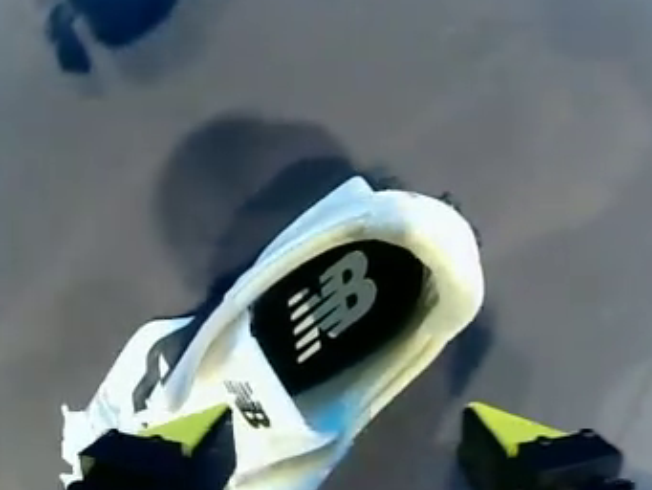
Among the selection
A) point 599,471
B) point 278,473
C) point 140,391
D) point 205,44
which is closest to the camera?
point 599,471

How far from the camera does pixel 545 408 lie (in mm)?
242

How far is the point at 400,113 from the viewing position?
0.23 m

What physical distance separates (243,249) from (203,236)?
1.03 inches

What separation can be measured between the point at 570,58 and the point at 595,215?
115 millimetres

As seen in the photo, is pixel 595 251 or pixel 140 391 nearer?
pixel 140 391

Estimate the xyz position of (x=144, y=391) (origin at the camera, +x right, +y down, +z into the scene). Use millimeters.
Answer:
(-92, 72, 178)

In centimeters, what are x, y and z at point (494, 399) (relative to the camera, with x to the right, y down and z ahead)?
(11.2, 10.3, 24.1)

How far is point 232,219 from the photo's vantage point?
0.23m

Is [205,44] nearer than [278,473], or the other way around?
[278,473]

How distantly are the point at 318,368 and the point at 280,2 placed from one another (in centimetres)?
22.1

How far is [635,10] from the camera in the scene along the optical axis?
8.85 inches

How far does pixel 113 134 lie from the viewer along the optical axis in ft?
0.76

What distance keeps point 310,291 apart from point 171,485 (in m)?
0.13

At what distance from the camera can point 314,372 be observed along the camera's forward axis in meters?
0.20

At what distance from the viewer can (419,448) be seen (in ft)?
0.80

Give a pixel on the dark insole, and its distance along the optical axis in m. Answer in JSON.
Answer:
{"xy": [333, 312], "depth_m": 0.194}

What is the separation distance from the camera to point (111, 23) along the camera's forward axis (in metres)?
0.23
